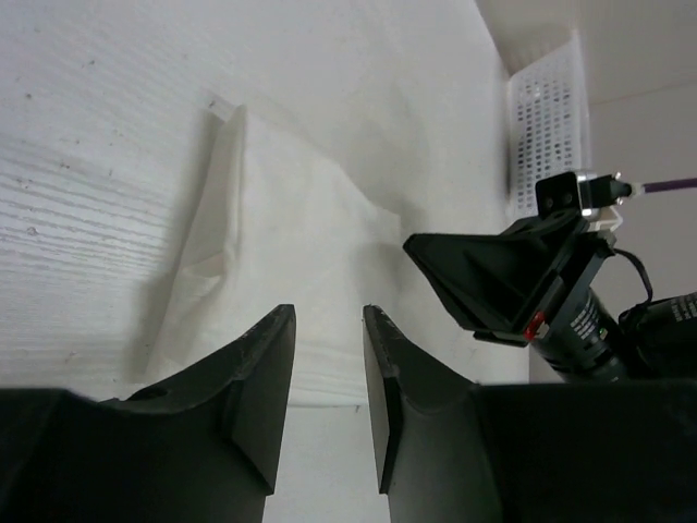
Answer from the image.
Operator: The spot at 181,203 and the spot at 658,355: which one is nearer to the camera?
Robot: The spot at 181,203
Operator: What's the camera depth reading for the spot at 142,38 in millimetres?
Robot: Approximately 176 mm
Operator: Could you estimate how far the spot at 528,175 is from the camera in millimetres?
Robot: Approximately 641 mm
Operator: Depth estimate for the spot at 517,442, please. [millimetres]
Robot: Approximately 31 mm
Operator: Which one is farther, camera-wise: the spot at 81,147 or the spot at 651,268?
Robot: The spot at 651,268
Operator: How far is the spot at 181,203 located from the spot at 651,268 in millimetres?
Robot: Approximately 804 mm
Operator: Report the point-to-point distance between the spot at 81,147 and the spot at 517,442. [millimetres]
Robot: Approximately 174 mm
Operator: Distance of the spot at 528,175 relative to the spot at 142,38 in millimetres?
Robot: Approximately 596 mm
